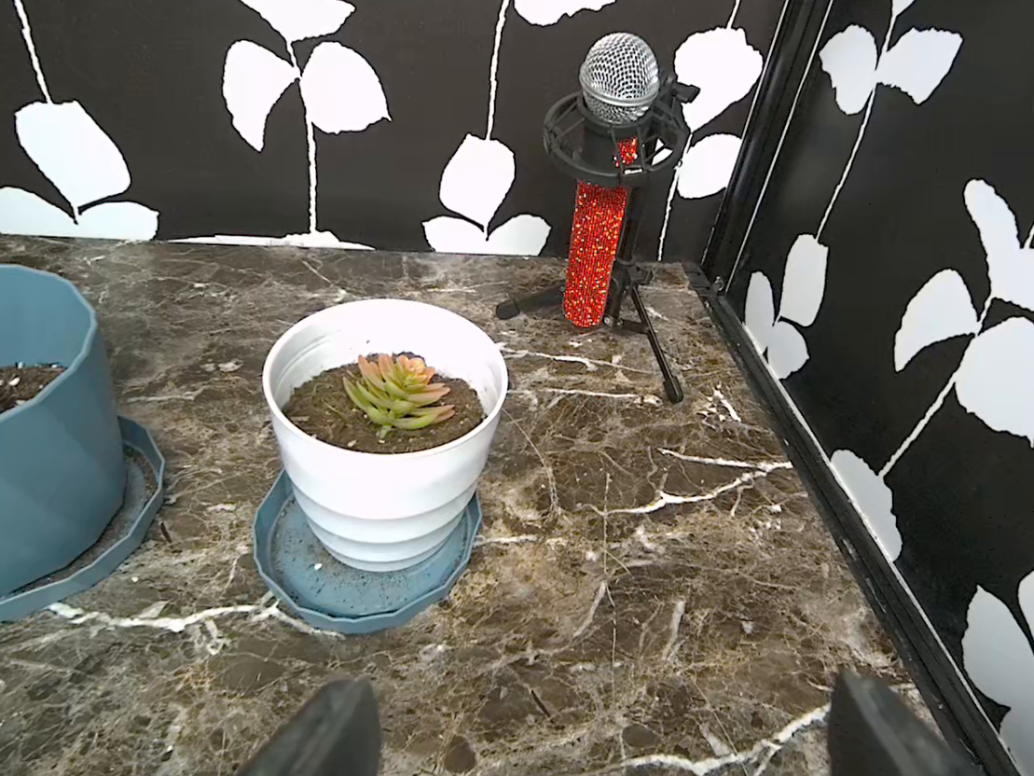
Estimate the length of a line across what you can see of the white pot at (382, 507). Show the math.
True span ≈ 14.9 cm
Edge pixels: (364, 301), (430, 553)
Span in the image = sqrt((430 - 364)^2 + (553 - 301)^2) = 260 px
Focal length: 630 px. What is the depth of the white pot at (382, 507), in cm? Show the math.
Depth = focal length * true span / span in the image = 630 * 14.9 / 260 = 36.1 cm
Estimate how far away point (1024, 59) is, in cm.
43.1
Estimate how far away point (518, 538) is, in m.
0.43
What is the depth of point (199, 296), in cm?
54.9
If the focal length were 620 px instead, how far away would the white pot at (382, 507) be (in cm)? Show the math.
Depth = focal length * true span / span in the image = 620 * 14.9 / 260 = 35.5 cm
